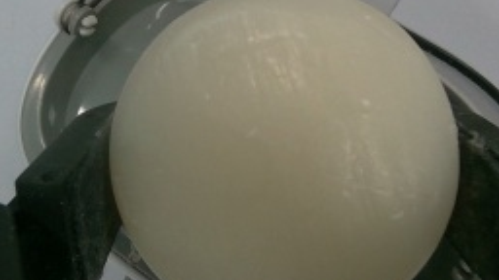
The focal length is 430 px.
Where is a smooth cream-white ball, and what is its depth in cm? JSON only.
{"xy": [281, 156], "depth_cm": 7.1}
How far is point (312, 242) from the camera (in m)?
0.072
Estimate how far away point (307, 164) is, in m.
0.071
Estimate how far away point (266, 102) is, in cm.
7.1
